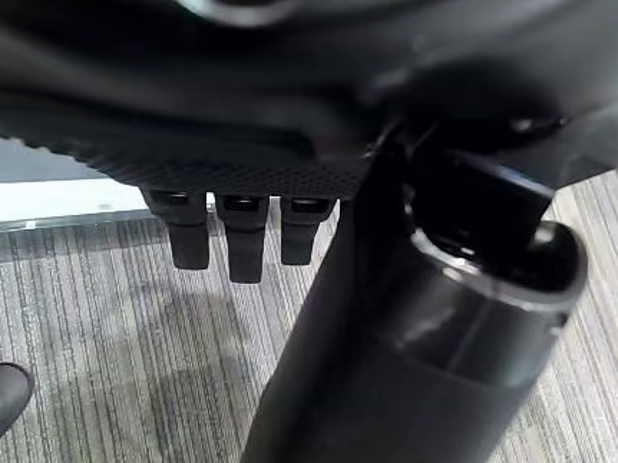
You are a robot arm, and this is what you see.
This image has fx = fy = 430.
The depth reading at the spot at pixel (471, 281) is 60 mm.
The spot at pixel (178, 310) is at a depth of 615 mm.
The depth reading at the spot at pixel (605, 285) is 961 mm.
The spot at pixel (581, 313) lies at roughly 913 mm from the camera.
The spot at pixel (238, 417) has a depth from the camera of 600 mm.
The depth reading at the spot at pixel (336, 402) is 71 mm.
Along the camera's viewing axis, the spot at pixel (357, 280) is 69 mm out.
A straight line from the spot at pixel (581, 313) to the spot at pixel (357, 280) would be 1027 mm long.
